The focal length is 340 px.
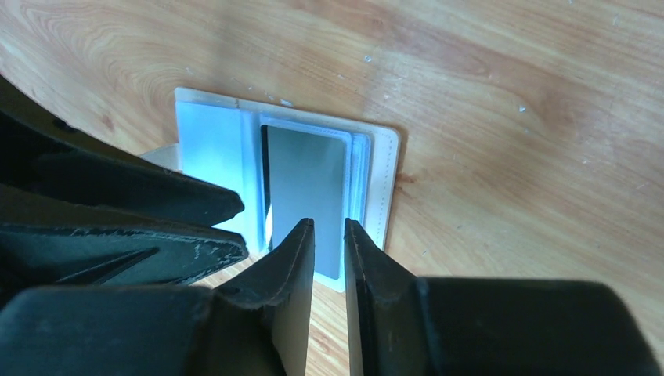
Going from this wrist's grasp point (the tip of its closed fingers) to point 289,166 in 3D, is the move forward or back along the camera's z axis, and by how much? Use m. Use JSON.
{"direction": "forward", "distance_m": 0.045}

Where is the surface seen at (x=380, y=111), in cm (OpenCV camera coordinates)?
(2.5, -3.6, 16.1)

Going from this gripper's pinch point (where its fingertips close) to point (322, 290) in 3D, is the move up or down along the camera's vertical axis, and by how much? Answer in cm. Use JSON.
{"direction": "down", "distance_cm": 5.1}

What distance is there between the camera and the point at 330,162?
18.0 centimetres

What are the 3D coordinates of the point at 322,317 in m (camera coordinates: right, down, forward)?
(-0.004, 0.091, 0.232)

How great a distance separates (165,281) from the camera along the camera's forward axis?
5.48 inches

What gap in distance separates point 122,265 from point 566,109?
0.176 metres

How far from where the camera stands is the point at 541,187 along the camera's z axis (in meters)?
0.136

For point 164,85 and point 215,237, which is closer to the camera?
point 215,237

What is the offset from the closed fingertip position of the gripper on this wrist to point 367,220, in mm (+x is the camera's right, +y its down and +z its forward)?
(27, 1, 33)

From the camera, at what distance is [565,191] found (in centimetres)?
13.2

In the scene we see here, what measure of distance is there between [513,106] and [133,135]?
0.275 metres

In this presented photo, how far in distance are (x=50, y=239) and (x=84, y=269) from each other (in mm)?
18

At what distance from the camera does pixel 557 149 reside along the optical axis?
0.129 metres

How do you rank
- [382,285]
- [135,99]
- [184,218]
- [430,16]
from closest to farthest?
[382,285] < [430,16] < [184,218] < [135,99]

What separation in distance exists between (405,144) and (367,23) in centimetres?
5.7

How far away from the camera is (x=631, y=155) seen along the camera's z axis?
0.118m

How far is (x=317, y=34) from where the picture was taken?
0.538ft

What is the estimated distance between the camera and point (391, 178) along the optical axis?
168 millimetres

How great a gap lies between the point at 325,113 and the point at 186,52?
4.23 inches

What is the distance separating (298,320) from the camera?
3.41 inches

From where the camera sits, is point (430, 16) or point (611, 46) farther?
point (430, 16)

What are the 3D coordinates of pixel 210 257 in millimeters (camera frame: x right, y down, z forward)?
(-49, 29, 139)

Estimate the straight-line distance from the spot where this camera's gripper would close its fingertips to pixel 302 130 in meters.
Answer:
0.059

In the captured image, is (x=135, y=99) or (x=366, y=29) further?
(x=135, y=99)

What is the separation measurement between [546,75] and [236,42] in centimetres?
15.5

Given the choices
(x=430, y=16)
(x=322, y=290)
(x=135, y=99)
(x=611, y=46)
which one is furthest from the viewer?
(x=135, y=99)
